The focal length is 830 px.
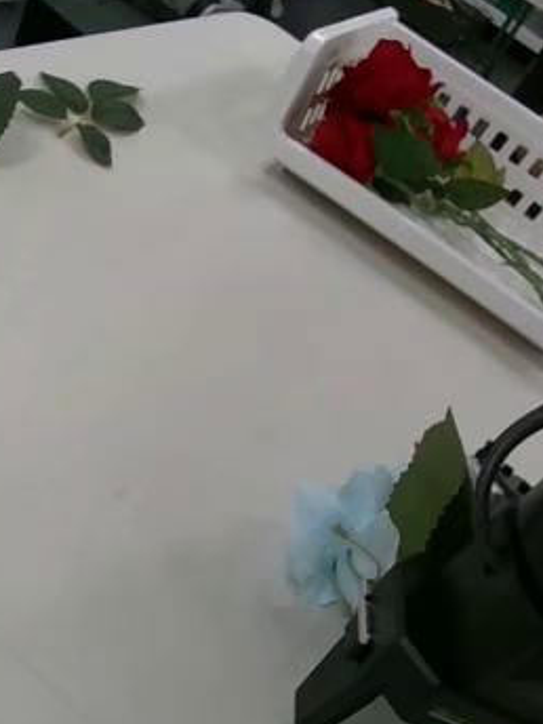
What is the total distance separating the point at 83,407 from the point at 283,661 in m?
0.164

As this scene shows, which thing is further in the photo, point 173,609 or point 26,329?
point 26,329

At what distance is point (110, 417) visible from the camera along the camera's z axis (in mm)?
441

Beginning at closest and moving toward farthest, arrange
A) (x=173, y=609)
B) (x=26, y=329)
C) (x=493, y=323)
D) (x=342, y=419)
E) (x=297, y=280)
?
1. (x=173, y=609)
2. (x=26, y=329)
3. (x=342, y=419)
4. (x=297, y=280)
5. (x=493, y=323)

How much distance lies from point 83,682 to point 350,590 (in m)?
0.142

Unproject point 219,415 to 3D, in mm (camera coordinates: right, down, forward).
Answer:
(-31, 31, 485)

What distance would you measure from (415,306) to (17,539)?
1.409ft

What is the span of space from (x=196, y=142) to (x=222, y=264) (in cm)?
17.3

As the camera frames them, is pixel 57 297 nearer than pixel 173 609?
No

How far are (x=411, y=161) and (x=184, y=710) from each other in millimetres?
529

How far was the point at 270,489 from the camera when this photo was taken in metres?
0.464

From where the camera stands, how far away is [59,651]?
335 mm

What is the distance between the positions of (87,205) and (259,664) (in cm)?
33.9

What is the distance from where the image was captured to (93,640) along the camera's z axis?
346mm

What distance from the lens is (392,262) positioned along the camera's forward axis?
2.422 ft

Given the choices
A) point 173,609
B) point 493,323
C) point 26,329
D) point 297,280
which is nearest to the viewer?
point 173,609

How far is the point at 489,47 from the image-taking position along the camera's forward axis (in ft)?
16.116

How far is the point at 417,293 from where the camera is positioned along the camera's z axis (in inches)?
28.25

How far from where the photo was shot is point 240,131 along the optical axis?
2.575ft

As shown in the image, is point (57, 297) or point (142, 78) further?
point (142, 78)

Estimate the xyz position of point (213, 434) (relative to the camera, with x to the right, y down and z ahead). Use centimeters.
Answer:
(-3.3, 4.1, 47.1)

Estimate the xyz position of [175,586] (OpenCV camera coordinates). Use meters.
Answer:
(-0.045, 0.105, 0.386)

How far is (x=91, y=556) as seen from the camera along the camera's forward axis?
374mm
